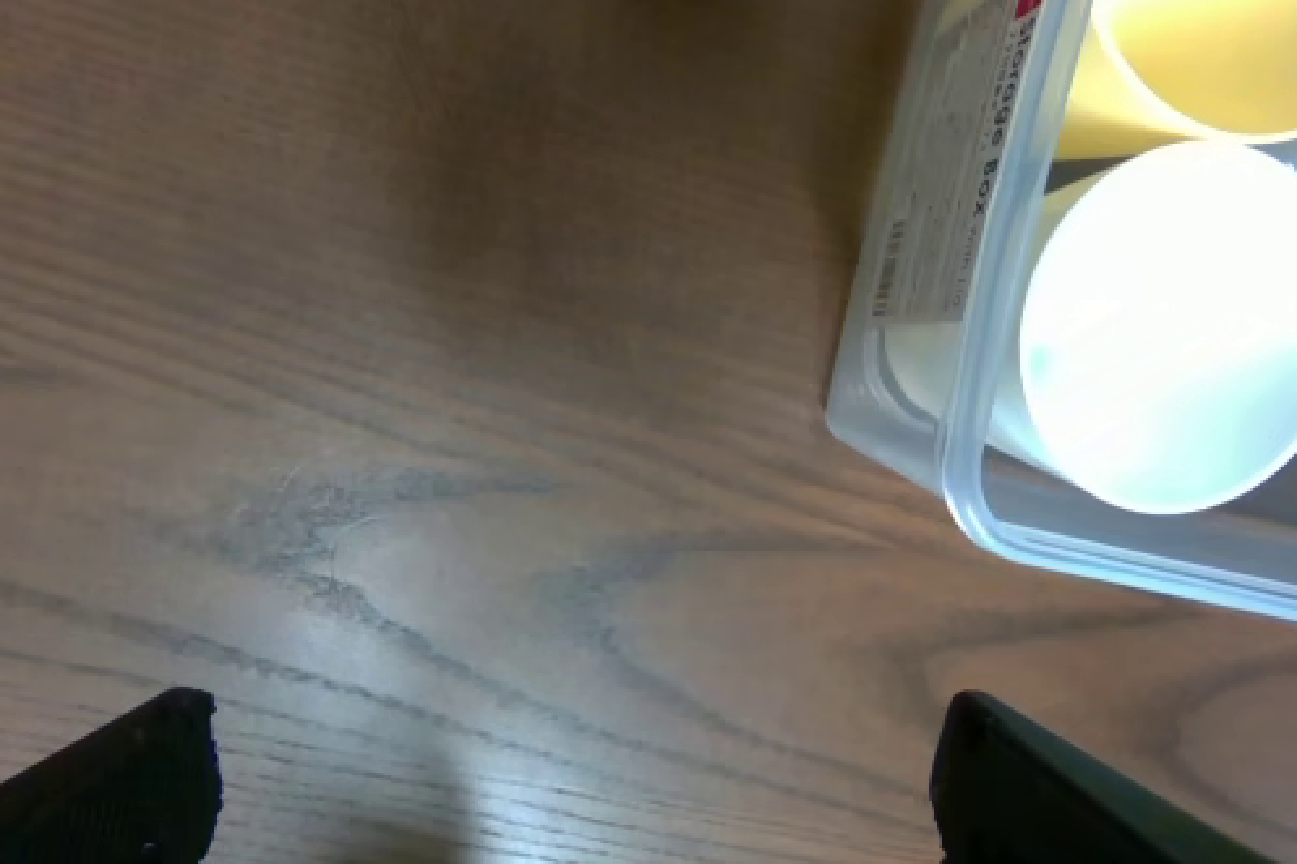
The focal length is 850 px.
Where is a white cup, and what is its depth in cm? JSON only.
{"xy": [1175, 361], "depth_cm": 18.5}
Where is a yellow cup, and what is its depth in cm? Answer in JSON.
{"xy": [1233, 53], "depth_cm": 19.2}
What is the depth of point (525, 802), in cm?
27.3
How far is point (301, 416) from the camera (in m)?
0.249
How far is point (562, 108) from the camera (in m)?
0.244
